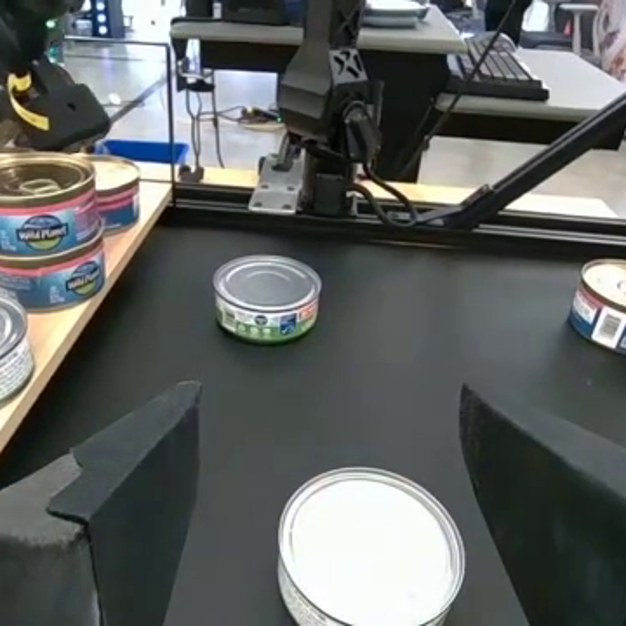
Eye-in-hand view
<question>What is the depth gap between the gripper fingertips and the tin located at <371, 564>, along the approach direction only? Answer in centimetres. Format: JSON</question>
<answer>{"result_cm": 10.4}</answer>
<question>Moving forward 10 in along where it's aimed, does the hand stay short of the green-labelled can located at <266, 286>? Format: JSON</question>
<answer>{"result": true}</answer>
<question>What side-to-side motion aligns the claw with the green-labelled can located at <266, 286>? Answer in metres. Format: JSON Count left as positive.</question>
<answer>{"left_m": 0.020}</answer>
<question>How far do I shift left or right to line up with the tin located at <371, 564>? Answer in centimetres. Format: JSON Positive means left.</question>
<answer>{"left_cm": -3.2}</answer>
